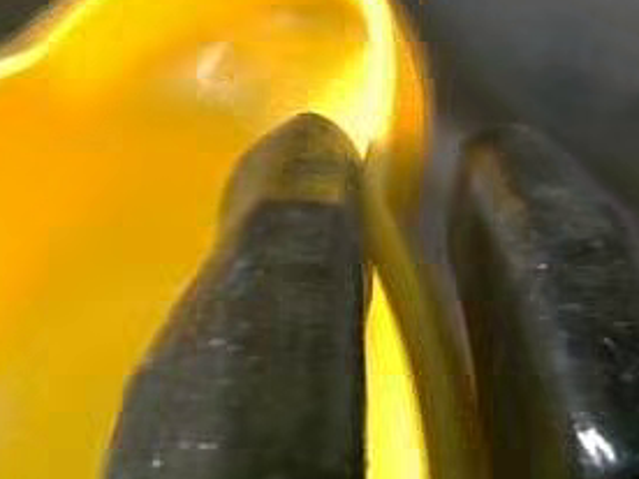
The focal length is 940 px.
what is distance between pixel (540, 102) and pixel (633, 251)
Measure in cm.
27.4 cm
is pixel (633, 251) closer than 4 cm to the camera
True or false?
false
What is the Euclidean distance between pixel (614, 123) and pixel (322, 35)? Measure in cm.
20.0 cm
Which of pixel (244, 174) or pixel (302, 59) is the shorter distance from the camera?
pixel (244, 174)
